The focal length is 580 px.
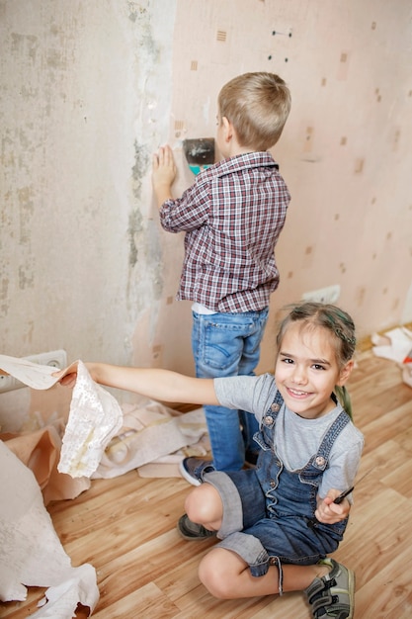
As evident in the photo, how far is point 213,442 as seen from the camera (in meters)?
1.57

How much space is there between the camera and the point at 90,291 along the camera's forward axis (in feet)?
5.10

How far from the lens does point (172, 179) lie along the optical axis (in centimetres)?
155

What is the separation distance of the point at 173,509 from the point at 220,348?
17.0 inches

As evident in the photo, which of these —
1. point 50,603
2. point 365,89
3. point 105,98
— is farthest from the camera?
point 365,89

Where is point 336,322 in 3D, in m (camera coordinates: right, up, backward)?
(0.27, -0.03, -1.18)

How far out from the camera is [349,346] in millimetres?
1194

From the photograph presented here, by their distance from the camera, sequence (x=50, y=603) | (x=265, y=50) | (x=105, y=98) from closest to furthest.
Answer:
(x=50, y=603) < (x=105, y=98) < (x=265, y=50)

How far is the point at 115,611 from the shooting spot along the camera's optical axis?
1.20 m

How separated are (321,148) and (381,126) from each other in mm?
356

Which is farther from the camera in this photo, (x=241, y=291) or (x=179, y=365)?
(x=179, y=365)

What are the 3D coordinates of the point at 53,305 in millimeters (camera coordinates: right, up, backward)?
(-392, 11, -1494)

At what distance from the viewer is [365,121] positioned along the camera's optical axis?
2045 millimetres

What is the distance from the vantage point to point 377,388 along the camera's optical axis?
2213mm

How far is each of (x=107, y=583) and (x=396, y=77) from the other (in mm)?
1878

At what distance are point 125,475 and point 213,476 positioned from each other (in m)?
0.37

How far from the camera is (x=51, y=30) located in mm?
1238

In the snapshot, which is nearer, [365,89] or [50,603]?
[50,603]

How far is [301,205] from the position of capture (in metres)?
1.96

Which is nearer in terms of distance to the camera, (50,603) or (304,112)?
(50,603)

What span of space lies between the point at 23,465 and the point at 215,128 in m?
1.00

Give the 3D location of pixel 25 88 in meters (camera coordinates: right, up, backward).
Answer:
(-0.39, 0.47, -1.25)

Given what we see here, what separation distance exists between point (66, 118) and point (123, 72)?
18cm
